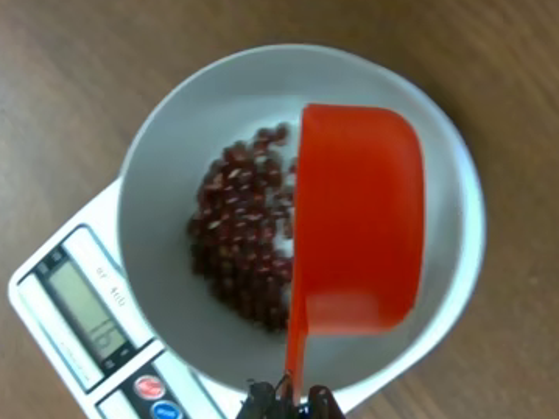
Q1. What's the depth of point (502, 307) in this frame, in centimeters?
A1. Approximately 23.7 centimeters.

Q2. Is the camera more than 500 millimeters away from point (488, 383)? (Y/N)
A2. N.

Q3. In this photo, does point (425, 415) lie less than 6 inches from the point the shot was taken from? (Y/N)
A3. N.

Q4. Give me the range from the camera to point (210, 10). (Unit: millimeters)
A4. Approximately 274 millimeters.

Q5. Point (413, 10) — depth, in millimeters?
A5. Approximately 256 millimeters.

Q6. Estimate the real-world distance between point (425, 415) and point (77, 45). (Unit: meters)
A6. Approximately 0.268 meters.

